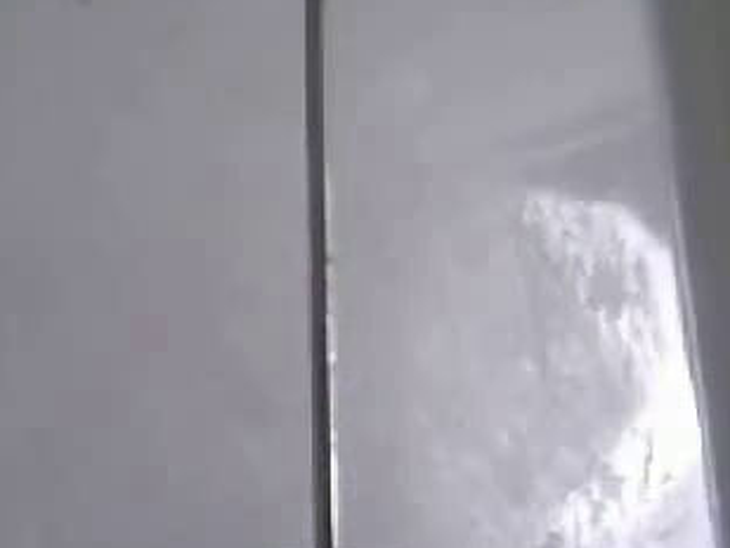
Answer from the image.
Operator: depth from camera for point (556,516)
Robot: 7.3 inches.
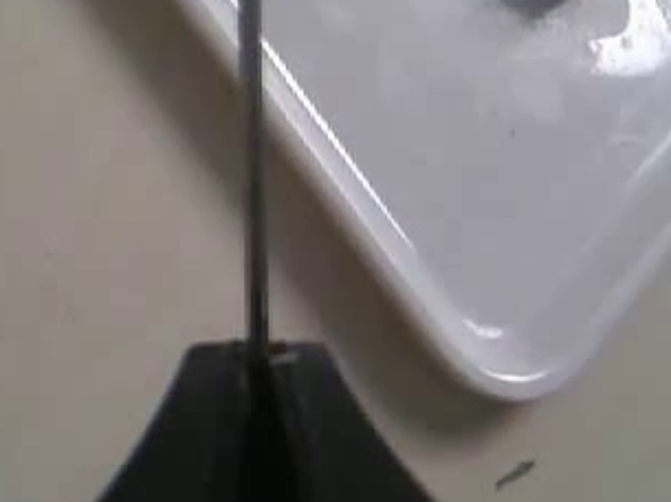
Operator: depth from camera for point (89,42)
Robot: 9.5 inches.
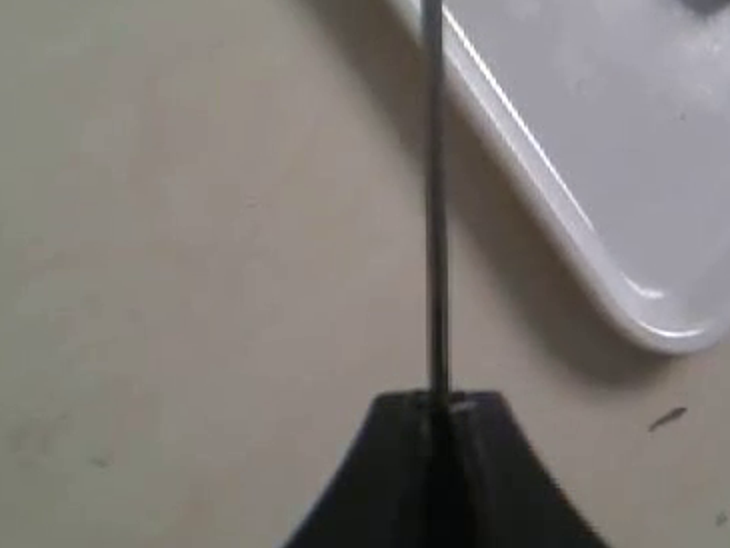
Operator: depth from camera for point (381,501)
Robot: 3.6 inches.
